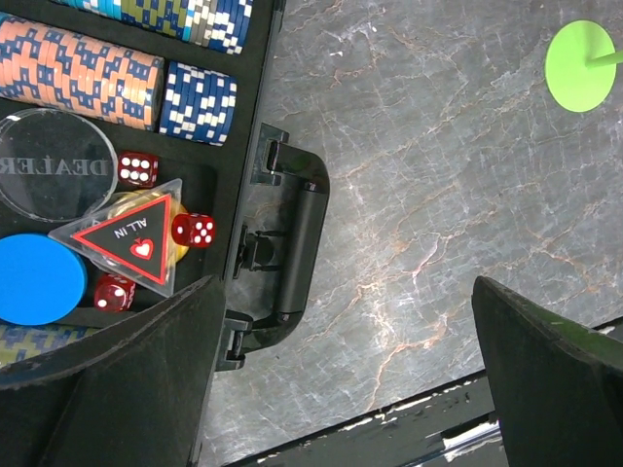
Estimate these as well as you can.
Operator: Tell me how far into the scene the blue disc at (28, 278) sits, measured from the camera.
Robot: 0.235 meters
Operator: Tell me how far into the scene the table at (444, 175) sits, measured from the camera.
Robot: 0.331 meters
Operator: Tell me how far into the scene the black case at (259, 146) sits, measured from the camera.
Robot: 0.251 meters
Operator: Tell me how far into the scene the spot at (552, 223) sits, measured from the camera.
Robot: 0.357 meters
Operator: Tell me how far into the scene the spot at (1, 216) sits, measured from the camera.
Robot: 0.232 meters
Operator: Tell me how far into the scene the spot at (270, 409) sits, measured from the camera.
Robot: 0.336 meters
